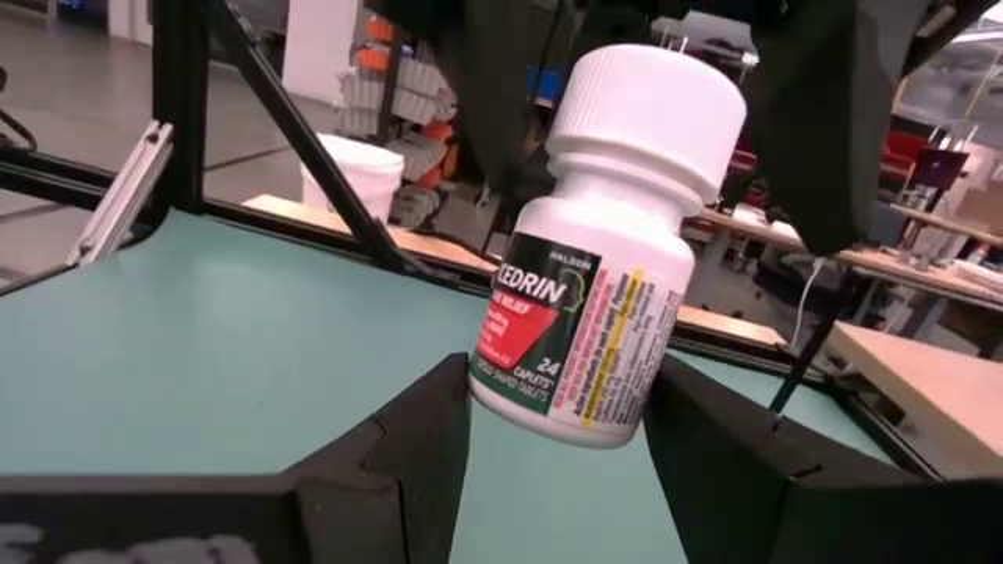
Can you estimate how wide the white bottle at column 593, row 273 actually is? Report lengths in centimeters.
3.2 cm
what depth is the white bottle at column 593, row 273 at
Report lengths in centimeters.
8.4 cm
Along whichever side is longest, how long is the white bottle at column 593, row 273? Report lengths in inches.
2.6 in
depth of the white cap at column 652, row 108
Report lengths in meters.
0.084 m
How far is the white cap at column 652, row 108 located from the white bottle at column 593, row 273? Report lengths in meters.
0.029 m
